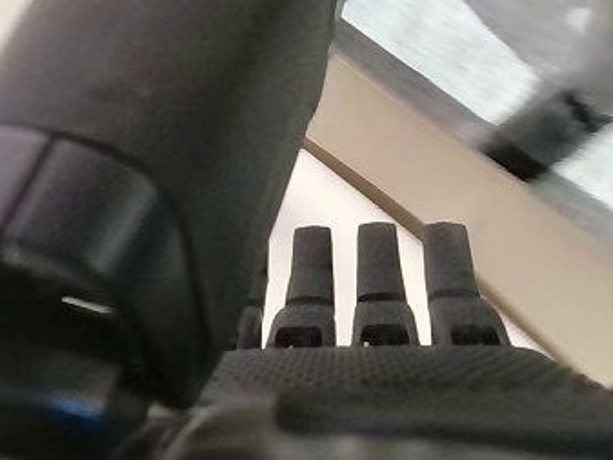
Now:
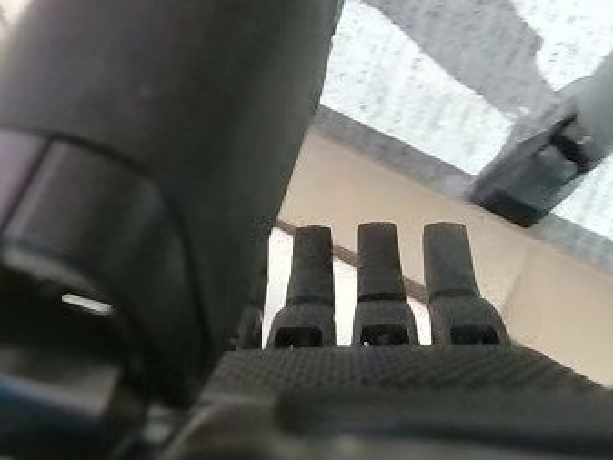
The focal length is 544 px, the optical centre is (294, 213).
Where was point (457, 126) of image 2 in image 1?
[482, 71]
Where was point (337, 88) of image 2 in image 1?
[374, 14]
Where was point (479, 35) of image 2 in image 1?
out of view
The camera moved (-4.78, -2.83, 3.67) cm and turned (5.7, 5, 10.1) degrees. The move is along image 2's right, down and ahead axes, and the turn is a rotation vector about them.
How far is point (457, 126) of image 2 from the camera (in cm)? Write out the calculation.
Match in image 1: (482, 71)
Lens distortion: small
Corrected for the turn = (482, 71) rotated by (-5.7, -5, -10.1) degrees = (405, 105)
Parallax in x = 405 - 457 = -52 px
Pixels from centre = 405 - 294 = 111 px
Depth = (focal length * move right - pixels from centre * move ahead) / parallax = (544 * (-4.78) - 111 * 3.67) / (-52) = (-2600.32 - 407.37) / (-52) = -3007.69 / (-52) = 57.8 cm
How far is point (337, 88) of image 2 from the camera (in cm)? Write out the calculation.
Match in image 1: (374, 14)
Lens distortion: small
Corrected for the turn = (374, 14) rotated by (-5.7, -5, -10.1) degrees = (294, 68)
Parallax in x = 294 - 337 = -43 px
Pixels from centre = 294 - 294 = 0 px
Depth = (focal length * move right - pixels from centre * move ahead) / parallax = (544 * (-4.78) - 0 * 3.67) / (-43) = (-2600.32 - 0) / (-43) = -2600.32 / (-43) = 60.5 cm
